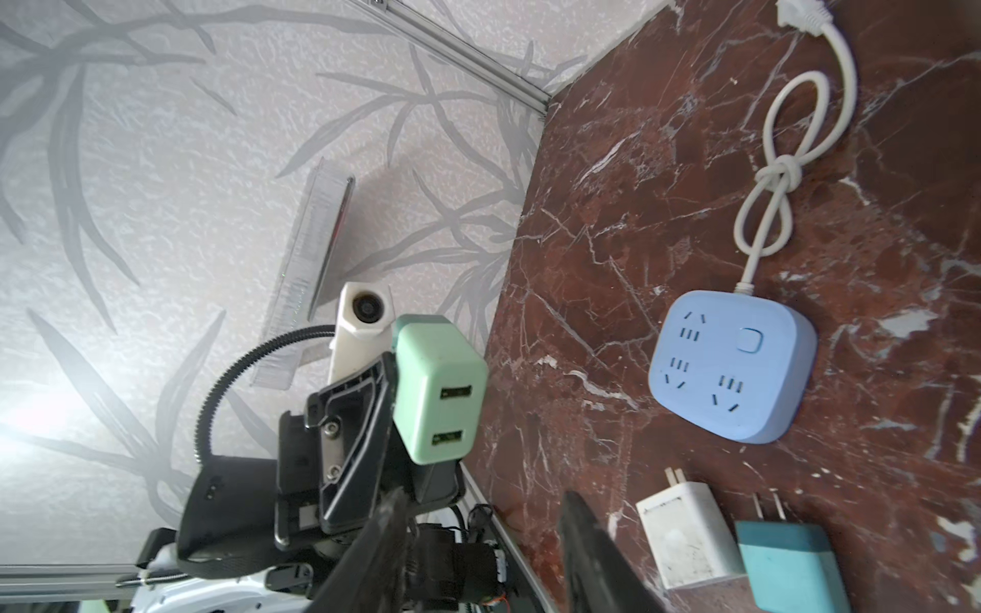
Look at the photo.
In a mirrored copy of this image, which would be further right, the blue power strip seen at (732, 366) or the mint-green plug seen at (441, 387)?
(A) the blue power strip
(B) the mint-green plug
(B)
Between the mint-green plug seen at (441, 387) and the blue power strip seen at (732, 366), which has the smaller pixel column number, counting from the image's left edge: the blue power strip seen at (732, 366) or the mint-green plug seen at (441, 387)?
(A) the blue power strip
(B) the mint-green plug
(B)
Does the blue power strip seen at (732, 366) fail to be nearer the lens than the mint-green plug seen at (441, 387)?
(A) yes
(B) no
(A)
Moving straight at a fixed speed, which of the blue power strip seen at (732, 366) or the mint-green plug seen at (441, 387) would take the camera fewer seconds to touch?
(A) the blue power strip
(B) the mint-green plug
(B)
